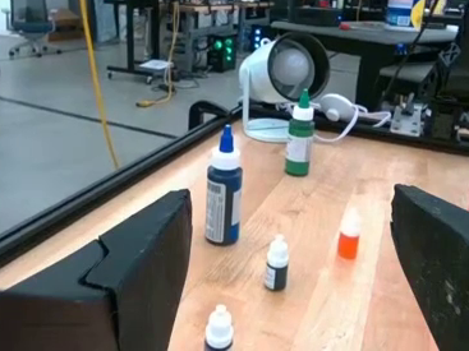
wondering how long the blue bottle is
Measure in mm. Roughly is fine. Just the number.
116
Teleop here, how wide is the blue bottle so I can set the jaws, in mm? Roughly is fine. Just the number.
32
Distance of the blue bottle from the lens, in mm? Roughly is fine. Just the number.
385
